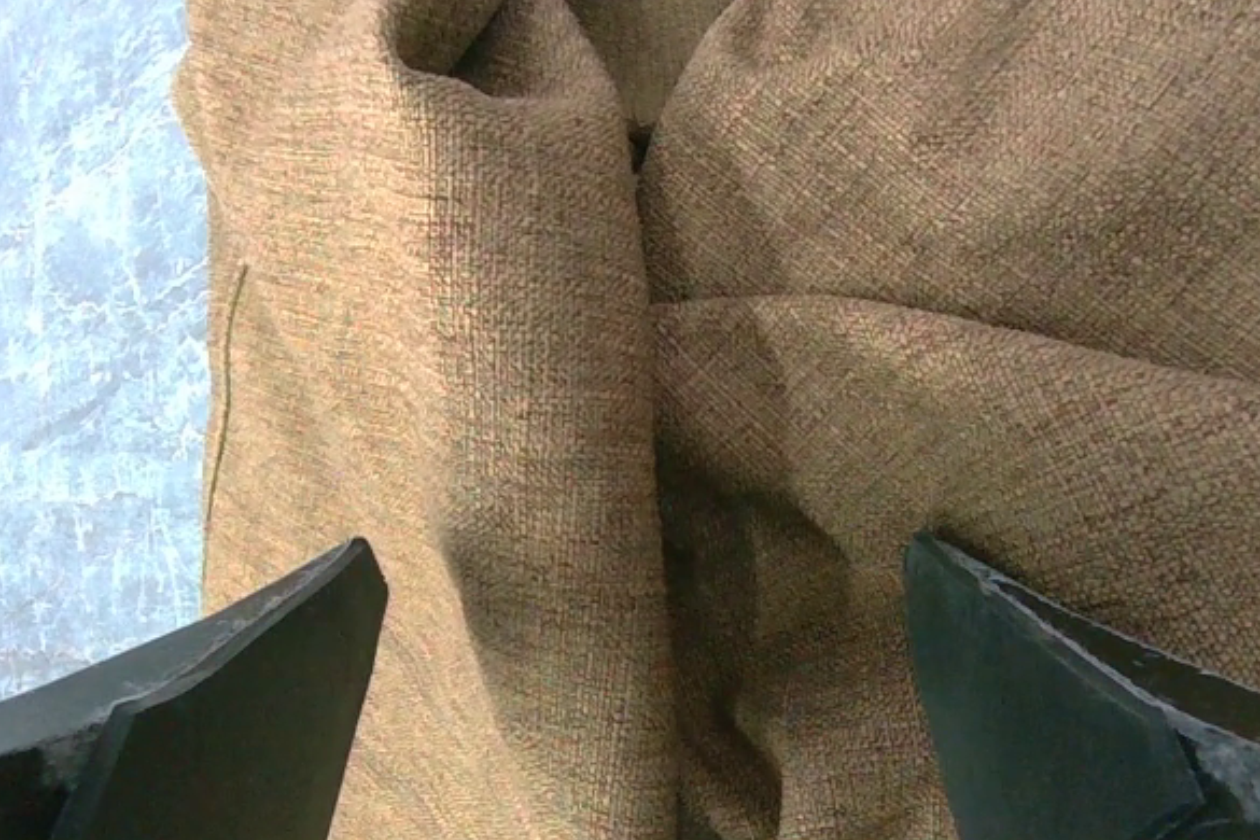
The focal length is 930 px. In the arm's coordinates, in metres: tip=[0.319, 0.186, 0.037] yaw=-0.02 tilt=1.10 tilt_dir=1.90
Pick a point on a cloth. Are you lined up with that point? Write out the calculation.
Cloth: at (765, 250)
Where the gripper would land if lowered vertically: (640, 562)
Gap right in the image ~ 0.013 m
Gap up in the image ~ 0.054 m
Image right, in the arm's axes = (cos(yaw), sin(yaw)) = (cos(-0.02), sin(-0.02)) = (1.000, -0.020)
Image up, in the arm's axes = (-sin(yaw), cos(yaw)) = (0.020, 1.000)
Move = gap right * image right + gap up * image up = 0.013 * (1.000, -0.020) + 0.054 * (0.020, 1.000) = (0.014, 0.054) m
Target = tip + move = (0.319, 0.186) + (0.014, 0.054) = (0.333, 0.240) m
Length of the move = sqrt(0.014**2 + 0.054**2) = 0.056 m
Lined up (within 0.02 m)? 0.056 >= 0.02, so no
